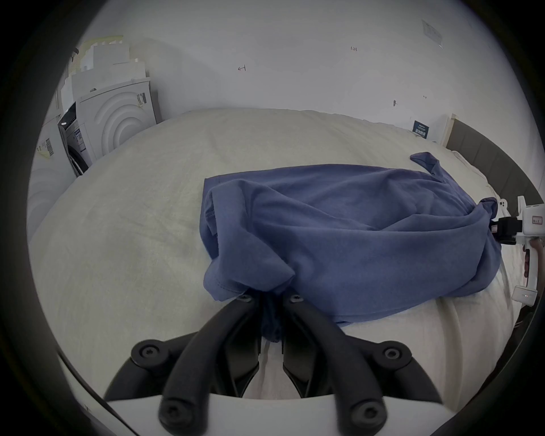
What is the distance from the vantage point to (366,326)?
9.4 cm

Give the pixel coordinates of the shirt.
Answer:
[353,230]

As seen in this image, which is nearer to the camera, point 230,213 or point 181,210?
point 230,213

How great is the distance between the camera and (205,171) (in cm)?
21.3

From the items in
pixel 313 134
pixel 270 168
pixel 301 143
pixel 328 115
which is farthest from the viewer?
pixel 328 115

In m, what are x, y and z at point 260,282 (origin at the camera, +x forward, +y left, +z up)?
(0.099, 0.008, -0.041)

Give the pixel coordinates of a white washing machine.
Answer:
[115,121]

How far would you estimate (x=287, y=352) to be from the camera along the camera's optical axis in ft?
0.23

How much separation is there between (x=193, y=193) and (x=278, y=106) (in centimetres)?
92.6

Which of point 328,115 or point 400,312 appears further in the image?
point 328,115

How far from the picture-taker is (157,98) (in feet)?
2.42

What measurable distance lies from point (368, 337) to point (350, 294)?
1.58 inches

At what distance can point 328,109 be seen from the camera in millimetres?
809

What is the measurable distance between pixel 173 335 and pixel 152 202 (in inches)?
6.35

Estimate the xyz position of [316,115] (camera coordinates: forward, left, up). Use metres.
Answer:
(0.592, -0.191, 0.447)

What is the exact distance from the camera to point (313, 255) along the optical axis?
0.401 feet

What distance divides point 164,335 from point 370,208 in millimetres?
231

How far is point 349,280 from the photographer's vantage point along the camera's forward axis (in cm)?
11.0

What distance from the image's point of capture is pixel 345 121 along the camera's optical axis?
1.868 ft
